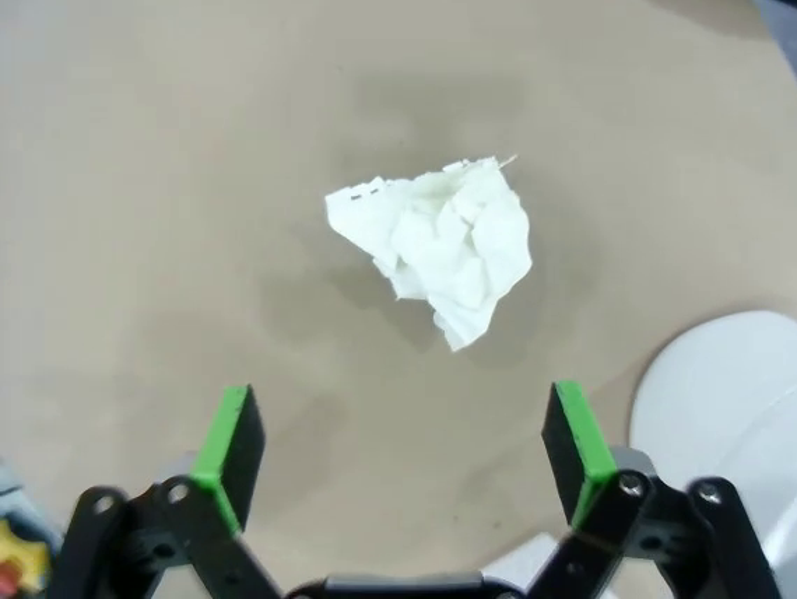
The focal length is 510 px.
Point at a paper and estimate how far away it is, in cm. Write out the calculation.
Pixel: (445, 234)
Edges: (390, 279), (501, 174)
Span in pixels = sqrt((501 - 390)^2 + (279 - 174)^2) = 153 px
Actual span ≈ 6.7 cm
Distance from the camera = focal length * actual span / span in pixels = 510 * 6.7 / 153 = 22.3 cm
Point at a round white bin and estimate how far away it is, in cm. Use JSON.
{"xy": [752, 399], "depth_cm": 18.6}
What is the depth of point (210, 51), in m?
0.211
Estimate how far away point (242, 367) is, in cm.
25.0
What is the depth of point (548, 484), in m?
0.279
